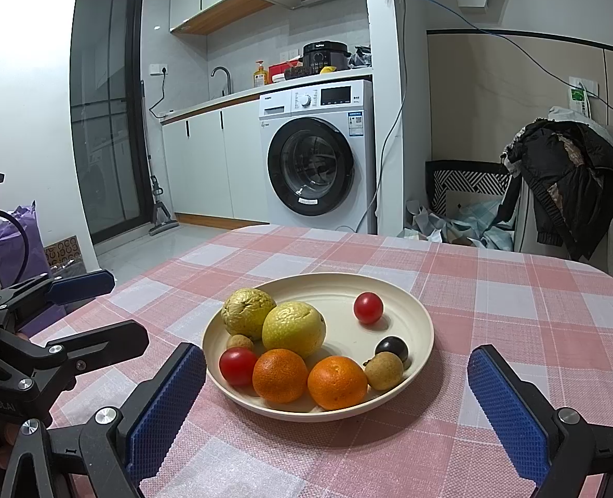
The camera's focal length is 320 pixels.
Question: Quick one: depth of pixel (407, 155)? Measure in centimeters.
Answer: 130.3 centimeters

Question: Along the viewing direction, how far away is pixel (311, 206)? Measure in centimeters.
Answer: 150.6 centimeters

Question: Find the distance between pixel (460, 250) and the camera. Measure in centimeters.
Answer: 44.1 centimeters

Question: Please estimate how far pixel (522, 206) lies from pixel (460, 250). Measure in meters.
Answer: 0.780 meters

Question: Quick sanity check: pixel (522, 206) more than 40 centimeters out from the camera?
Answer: Yes

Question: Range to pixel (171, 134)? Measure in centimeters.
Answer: 220.7 centimeters

